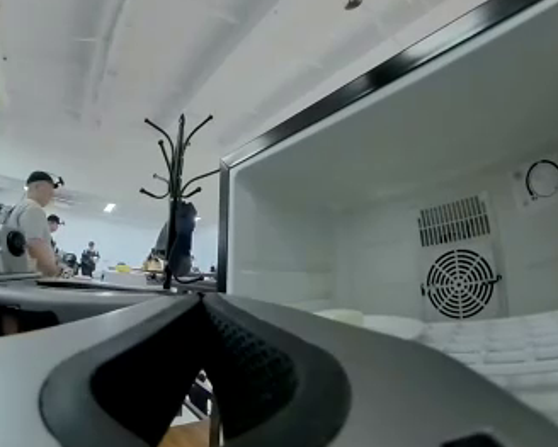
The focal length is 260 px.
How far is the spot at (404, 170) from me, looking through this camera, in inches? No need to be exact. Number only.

13

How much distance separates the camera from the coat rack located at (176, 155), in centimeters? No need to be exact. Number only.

122

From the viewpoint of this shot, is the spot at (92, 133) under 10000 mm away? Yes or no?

yes

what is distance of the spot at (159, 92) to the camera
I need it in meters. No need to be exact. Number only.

3.83

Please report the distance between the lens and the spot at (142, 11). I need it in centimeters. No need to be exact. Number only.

217

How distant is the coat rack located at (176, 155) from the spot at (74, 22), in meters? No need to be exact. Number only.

3.10

